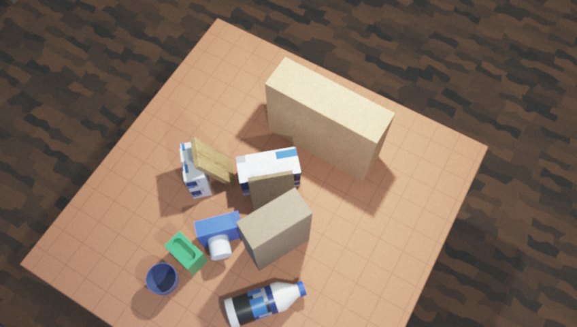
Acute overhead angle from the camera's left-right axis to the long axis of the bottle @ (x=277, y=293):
19 deg
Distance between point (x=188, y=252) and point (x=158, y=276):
91 mm
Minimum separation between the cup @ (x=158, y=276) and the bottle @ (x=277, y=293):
101 mm
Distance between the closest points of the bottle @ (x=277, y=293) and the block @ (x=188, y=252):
90 mm
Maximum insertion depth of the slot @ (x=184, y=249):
11 mm
